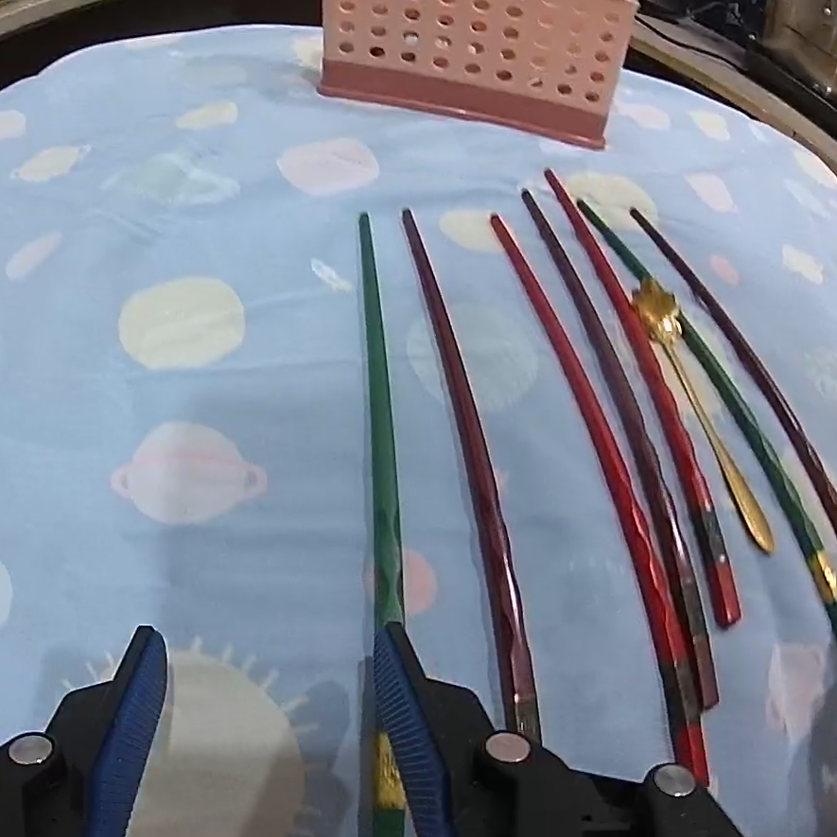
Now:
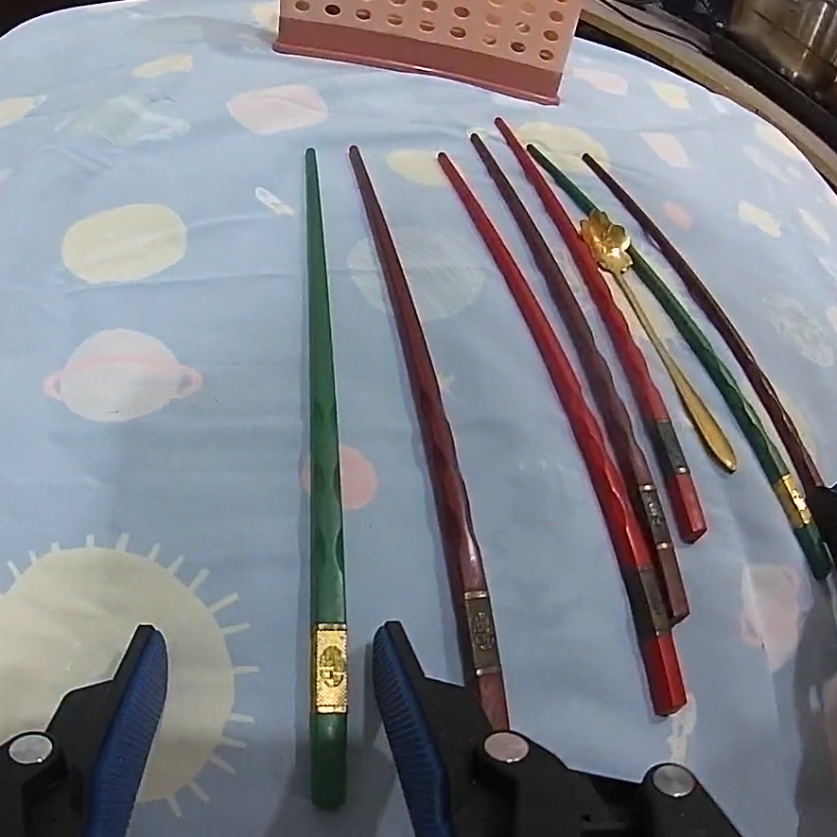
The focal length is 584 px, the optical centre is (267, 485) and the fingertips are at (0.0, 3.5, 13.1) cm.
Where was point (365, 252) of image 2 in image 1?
[422, 332]
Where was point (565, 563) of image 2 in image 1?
[608, 657]
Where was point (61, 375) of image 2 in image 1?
[128, 471]
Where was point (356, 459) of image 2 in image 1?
[417, 561]
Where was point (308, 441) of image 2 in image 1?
[372, 543]
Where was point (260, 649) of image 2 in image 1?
[328, 747]
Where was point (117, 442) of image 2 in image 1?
[188, 544]
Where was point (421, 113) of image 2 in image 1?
[471, 167]
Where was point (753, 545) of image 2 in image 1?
[784, 625]
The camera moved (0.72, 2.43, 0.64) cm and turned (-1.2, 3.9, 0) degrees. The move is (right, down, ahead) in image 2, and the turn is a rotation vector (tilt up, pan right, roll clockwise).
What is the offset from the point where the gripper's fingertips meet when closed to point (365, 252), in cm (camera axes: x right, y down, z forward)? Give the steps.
In image 1: (422, 332)
Lens distortion: too large to triangulate
Estimated depth ≈ 19.0 cm
Right of the camera ≈ 3.4 cm
Down from the camera ≈ -8.1 cm
From the fingertips = (right, down, depth) − fingertips = (3.4, -8.1, 19.0) − (0.0, 3.5, 13.1) = (3.4, -11.6, 5.9) cm
Between the fingers? no
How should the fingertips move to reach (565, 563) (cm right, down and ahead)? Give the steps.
In image 1: (608, 657)
Lens distortion: too large to triangulate
Estimated depth ≈ 13.6 cm
Right of the camera ≈ 7.7 cm
Down from the camera ≈ 2.0 cm
From the fingertips = (right, down, depth) − fingertips = (7.7, 2.0, 13.6) − (0.0, 3.5, 13.1) = (7.7, -1.5, 0.5) cm
Between the fingers? no
